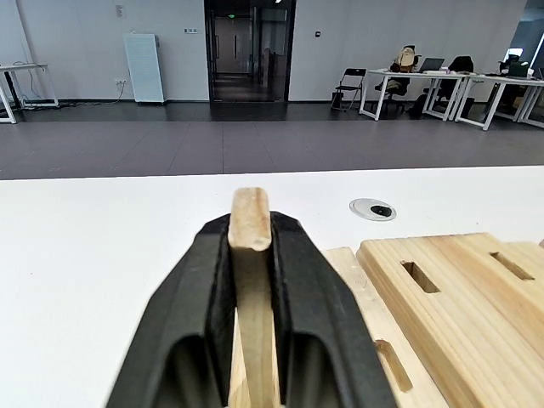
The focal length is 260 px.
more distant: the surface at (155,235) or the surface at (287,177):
the surface at (287,177)
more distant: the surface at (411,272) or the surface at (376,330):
the surface at (411,272)
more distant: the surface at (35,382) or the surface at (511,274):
the surface at (511,274)
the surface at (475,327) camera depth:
15.8 centimeters
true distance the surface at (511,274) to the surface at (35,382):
34.1 centimeters
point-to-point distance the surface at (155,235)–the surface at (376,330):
24.1 centimeters
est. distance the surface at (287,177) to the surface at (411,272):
26.7 centimeters
